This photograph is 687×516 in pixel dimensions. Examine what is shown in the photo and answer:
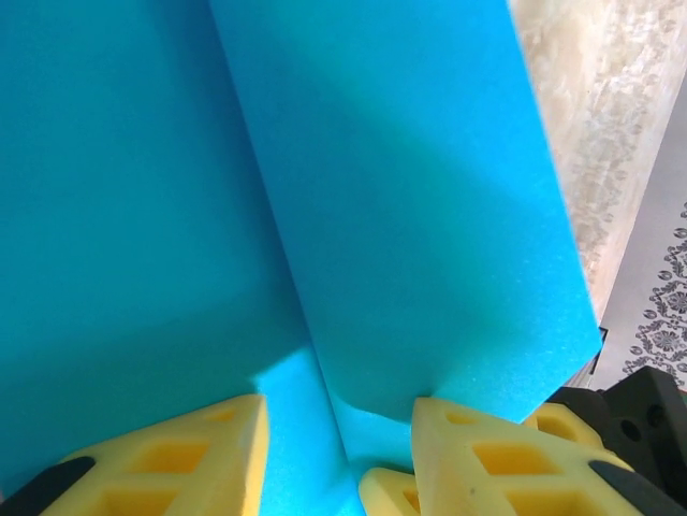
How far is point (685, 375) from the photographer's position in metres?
0.58

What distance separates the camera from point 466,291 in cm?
8.5

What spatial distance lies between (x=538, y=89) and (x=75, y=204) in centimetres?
16.2

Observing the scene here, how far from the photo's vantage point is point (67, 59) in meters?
0.05

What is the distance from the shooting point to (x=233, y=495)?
6.7cm

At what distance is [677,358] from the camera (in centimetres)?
57.7

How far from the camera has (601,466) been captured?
0.06 meters

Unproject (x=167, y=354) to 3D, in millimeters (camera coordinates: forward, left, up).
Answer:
(70, 28, -15)

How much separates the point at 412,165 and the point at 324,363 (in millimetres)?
48

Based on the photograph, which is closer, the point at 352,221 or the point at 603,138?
the point at 352,221

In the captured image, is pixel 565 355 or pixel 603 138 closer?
pixel 565 355

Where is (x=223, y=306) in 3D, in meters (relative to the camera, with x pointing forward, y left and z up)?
(0.076, 0.020, -0.008)

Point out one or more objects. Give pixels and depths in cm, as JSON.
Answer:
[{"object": "paper", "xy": [376, 194], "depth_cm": 7.8}]

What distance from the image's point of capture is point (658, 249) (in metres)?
0.55

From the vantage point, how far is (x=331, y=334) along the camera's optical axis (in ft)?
0.30

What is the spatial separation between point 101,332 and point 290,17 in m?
0.06

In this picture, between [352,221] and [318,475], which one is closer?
[352,221]
